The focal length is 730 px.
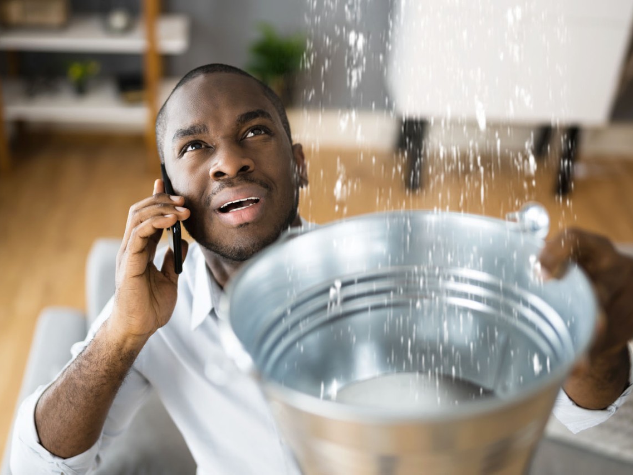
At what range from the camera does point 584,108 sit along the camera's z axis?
2.81 meters

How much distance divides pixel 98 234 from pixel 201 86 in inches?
74.5

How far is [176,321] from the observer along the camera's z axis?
1.06 m

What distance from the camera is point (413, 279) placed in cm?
67

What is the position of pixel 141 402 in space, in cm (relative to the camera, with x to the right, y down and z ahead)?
(-26, 25, 110)

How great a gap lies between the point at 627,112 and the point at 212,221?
2924mm

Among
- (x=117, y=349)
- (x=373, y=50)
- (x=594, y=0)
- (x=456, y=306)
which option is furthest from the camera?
(x=373, y=50)

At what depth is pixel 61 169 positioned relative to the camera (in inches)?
123

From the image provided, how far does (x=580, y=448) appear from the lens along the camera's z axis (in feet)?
5.06

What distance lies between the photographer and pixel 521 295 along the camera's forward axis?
610 millimetres

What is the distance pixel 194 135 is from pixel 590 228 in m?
2.21

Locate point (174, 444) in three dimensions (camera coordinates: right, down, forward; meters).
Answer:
(-0.26, 0.38, 1.34)

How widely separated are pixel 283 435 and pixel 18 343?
195 cm

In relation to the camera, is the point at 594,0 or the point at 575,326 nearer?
the point at 575,326

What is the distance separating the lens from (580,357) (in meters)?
0.44

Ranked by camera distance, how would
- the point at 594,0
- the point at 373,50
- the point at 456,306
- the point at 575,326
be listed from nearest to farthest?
the point at 575,326 < the point at 456,306 < the point at 594,0 < the point at 373,50

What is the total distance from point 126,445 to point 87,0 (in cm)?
237

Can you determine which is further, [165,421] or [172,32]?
[172,32]

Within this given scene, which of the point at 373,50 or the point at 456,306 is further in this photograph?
the point at 373,50

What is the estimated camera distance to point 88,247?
2671 millimetres

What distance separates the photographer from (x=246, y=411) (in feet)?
3.43

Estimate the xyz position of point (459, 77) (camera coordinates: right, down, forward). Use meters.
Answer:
(0.54, -0.61, 2.80)

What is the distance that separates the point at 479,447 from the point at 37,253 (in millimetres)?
2474
